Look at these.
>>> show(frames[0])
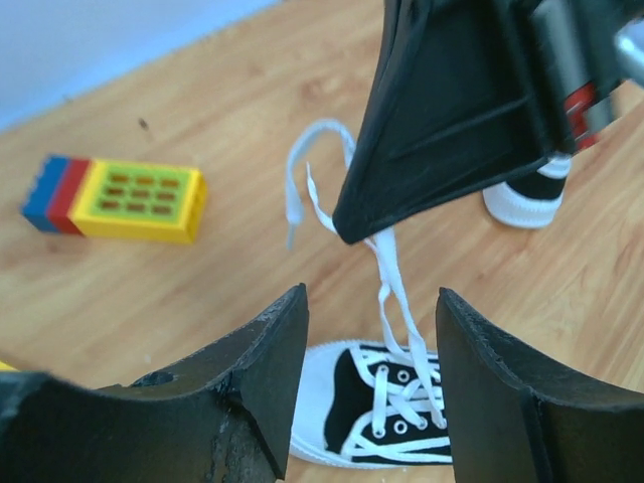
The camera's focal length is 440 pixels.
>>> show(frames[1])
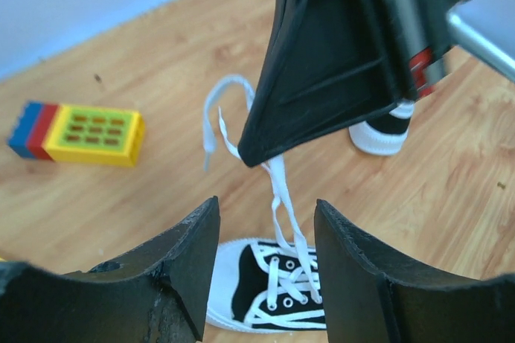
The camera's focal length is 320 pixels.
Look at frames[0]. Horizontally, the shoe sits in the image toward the right.
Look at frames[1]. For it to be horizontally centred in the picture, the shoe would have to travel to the left.
